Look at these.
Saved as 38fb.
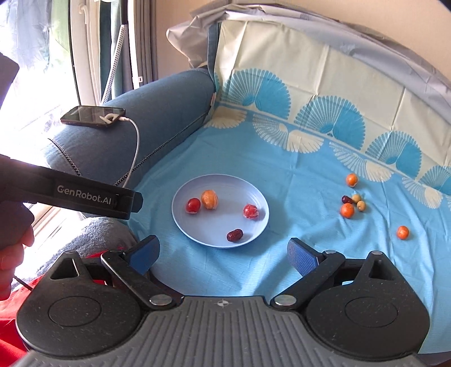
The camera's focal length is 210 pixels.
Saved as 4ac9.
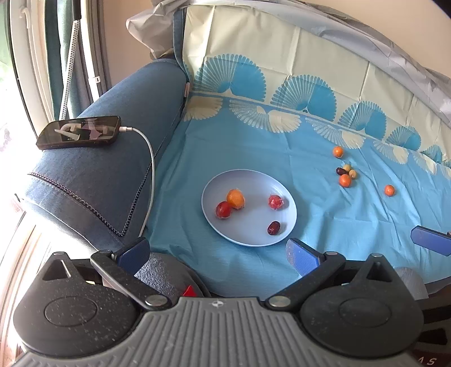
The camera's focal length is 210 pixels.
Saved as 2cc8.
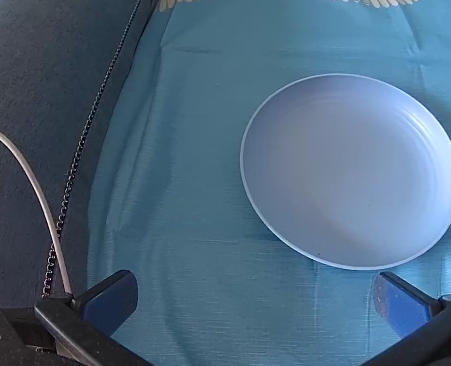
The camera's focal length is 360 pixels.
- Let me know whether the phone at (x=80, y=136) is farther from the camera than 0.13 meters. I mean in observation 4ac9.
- Yes
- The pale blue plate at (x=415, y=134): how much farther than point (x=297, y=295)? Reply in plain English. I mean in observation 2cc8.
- Looks like 0.045 meters.
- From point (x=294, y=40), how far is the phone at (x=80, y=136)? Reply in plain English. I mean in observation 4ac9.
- About 0.718 meters, straight-line.
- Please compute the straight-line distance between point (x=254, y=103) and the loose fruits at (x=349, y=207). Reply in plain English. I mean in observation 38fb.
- The distance is about 0.494 meters.
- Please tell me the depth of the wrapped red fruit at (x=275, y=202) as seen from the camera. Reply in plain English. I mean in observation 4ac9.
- Its depth is about 0.428 meters.
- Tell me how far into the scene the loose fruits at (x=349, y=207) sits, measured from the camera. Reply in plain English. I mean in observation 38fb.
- Roughly 0.449 meters from the viewpoint.
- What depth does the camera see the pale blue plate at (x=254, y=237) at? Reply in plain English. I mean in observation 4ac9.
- It's roughly 0.386 meters from the lens.
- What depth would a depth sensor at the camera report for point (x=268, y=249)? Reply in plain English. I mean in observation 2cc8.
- 0.287 meters or so.
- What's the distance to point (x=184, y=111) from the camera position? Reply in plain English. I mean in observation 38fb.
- Somewhere near 0.606 meters.
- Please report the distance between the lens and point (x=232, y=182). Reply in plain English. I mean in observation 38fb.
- 0.492 meters.
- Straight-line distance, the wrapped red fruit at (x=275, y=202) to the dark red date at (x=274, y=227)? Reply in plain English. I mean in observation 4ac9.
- Estimated: 0.063 meters.
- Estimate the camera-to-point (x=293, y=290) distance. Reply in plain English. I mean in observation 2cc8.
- Point (x=293, y=290) sits about 0.270 meters away.
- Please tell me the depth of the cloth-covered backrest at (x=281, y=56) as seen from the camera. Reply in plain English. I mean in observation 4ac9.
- About 0.612 meters.
